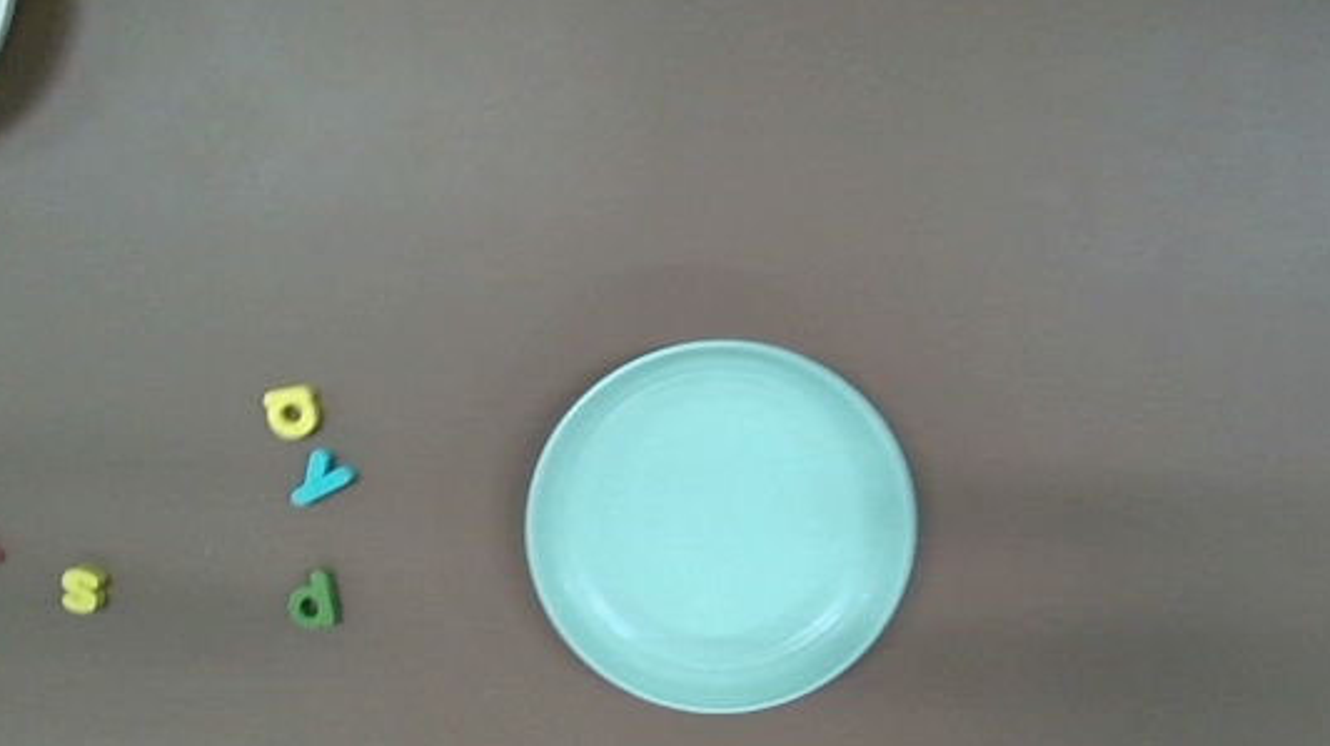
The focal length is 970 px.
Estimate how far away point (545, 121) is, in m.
0.468
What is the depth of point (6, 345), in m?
0.498
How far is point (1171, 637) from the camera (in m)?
0.532
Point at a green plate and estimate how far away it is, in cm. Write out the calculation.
Location: (722, 527)
Edge pixels: (525, 526), (917, 526)
Apparent span = 917 − 525 = 392 px
True span ≈ 20.0 cm
Depth = focal length × true span / apparent span = 970 × 20.0 / 392 = 49.5 cm
